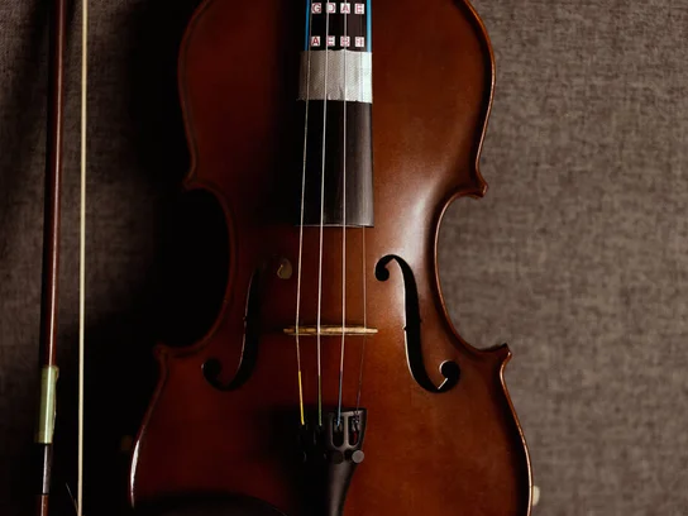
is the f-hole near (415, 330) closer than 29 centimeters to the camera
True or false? false
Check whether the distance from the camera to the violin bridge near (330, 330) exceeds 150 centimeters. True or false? false
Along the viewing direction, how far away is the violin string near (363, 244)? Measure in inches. 27.1 inches
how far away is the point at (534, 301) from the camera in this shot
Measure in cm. 79.1 centimeters
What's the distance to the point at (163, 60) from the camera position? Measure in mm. 771 millimeters
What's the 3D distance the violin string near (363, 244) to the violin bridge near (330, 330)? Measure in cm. 4.7 centimeters
